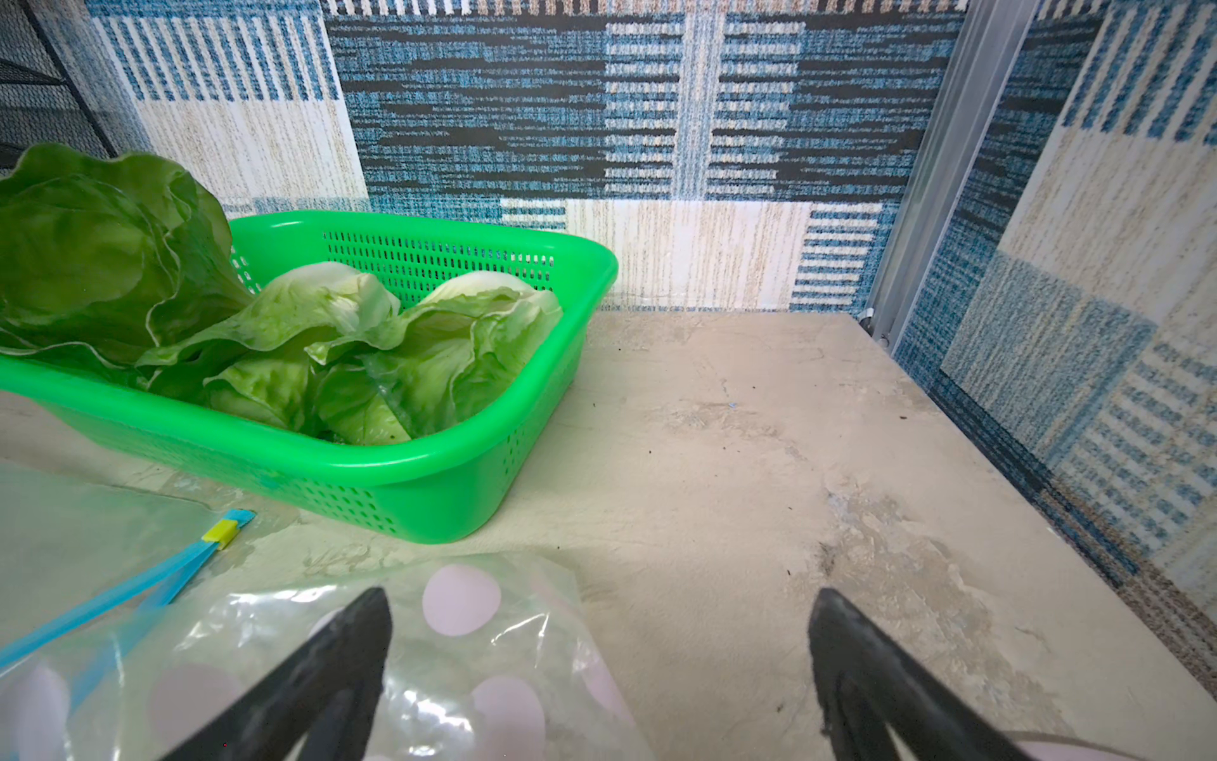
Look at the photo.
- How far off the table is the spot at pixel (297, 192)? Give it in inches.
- 4.2 inches
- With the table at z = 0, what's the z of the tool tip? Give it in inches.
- 4.6 inches
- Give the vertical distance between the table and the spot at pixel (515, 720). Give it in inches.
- 0.0 inches
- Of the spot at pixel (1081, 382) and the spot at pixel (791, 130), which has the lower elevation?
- The spot at pixel (1081, 382)
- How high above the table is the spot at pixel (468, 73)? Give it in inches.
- 8.3 inches
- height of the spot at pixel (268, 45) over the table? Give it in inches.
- 9.0 inches
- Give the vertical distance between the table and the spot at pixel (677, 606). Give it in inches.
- 0.0 inches
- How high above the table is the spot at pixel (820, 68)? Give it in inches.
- 8.5 inches
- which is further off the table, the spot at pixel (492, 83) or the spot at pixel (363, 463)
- The spot at pixel (492, 83)
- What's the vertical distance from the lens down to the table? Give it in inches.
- 8.4 inches
